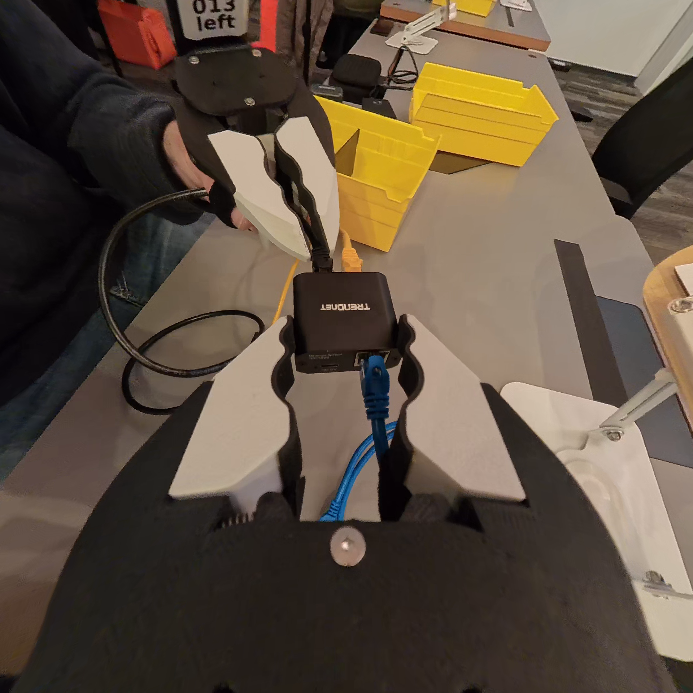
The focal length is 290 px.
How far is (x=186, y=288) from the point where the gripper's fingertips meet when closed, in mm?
320

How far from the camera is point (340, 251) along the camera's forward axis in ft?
1.51

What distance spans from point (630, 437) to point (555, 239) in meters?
0.37

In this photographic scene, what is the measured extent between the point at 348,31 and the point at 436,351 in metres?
2.36

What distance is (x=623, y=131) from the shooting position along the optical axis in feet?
3.33

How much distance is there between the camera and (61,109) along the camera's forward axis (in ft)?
0.89

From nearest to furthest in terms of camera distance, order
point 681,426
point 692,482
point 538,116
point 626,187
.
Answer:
point 692,482 < point 681,426 < point 538,116 < point 626,187

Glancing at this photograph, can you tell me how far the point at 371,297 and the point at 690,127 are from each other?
1.29 metres

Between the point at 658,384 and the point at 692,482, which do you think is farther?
the point at 692,482

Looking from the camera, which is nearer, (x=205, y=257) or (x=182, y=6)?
(x=182, y=6)

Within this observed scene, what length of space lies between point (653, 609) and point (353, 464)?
0.940ft

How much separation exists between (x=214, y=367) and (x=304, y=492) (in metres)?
0.15

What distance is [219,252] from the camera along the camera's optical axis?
1.393 ft

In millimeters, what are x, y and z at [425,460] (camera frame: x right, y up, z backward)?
(18, -27, -68)

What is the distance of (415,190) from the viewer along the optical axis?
37.8 centimetres

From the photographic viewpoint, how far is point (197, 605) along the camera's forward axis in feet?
0.14

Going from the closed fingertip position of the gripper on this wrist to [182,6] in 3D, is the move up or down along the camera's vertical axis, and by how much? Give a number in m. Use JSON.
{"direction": "up", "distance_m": 0.171}

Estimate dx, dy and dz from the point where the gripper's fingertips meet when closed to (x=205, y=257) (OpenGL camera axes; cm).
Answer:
(-20.2, 11.2, -26.4)

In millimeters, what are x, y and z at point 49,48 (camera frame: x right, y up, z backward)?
(-261, 262, -256)

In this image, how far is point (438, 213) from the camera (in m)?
0.54

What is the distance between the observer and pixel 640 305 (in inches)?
18.44

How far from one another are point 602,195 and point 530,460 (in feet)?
2.89

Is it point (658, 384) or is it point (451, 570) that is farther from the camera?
point (658, 384)

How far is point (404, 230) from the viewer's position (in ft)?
1.66

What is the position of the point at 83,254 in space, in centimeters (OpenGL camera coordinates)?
(-31.9, 11.1, -35.2)

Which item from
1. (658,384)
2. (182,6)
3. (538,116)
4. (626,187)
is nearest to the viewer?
(182,6)

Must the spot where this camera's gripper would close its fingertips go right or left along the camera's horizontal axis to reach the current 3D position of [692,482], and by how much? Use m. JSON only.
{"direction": "right", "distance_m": 0.384}
